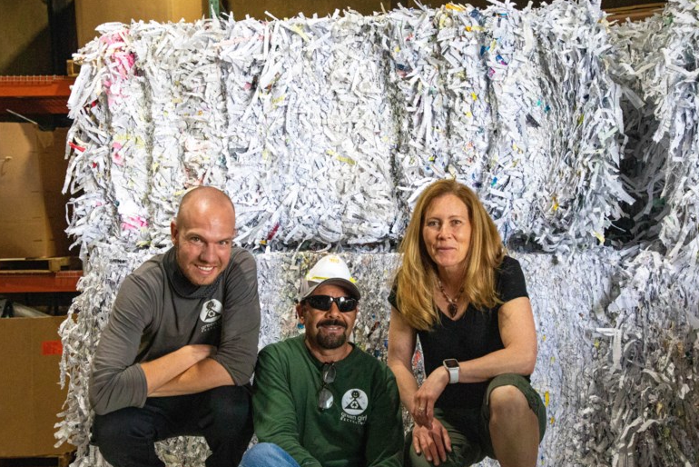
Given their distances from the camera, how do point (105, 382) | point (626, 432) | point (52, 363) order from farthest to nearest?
point (52, 363) > point (626, 432) > point (105, 382)

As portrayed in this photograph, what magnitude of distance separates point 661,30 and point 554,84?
425 mm

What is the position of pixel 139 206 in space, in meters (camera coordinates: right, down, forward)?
(-0.86, -0.11, 2.77)

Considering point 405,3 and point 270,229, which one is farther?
point 405,3

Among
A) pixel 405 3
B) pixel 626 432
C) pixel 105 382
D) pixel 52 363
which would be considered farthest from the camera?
pixel 405 3

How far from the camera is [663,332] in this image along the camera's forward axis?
2544 millimetres

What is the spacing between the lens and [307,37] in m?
2.74

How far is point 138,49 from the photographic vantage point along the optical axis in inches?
109

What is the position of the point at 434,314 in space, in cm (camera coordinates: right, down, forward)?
(27, 26, 218)

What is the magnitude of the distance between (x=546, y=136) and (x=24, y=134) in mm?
2505

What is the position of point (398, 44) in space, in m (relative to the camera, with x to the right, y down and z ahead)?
(0.19, -0.74, 2.72)

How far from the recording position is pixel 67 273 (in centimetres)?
347

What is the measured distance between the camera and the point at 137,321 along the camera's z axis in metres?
2.21

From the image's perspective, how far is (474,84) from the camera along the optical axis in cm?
268

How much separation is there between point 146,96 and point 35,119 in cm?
196

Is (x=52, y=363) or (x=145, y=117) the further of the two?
(x=52, y=363)

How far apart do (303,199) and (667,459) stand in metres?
1.67

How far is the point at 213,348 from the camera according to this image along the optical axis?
2.29 m

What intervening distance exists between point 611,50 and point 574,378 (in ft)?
4.19

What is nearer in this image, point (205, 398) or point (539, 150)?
point (205, 398)

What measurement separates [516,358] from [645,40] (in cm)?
144

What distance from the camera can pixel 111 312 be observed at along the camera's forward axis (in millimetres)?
2467

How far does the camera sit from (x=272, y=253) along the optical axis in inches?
106
